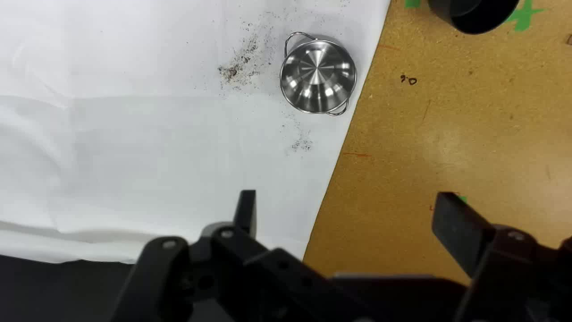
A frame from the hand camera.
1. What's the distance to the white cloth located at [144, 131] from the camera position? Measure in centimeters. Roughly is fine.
65 cm
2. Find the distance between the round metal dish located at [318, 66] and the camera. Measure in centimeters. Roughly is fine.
53 cm
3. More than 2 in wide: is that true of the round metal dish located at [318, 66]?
yes
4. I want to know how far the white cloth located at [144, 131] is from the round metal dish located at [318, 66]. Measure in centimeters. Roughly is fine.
37 cm
